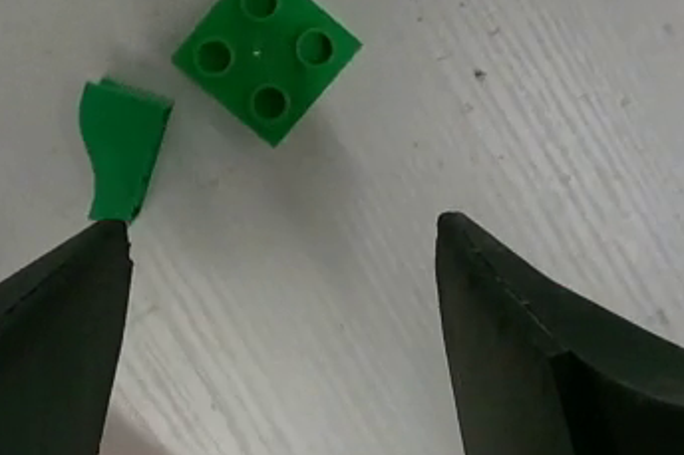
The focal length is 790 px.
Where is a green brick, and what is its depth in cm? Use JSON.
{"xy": [269, 50], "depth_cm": 17.5}
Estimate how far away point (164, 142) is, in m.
0.198
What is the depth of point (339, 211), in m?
0.201
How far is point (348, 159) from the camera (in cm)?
19.9
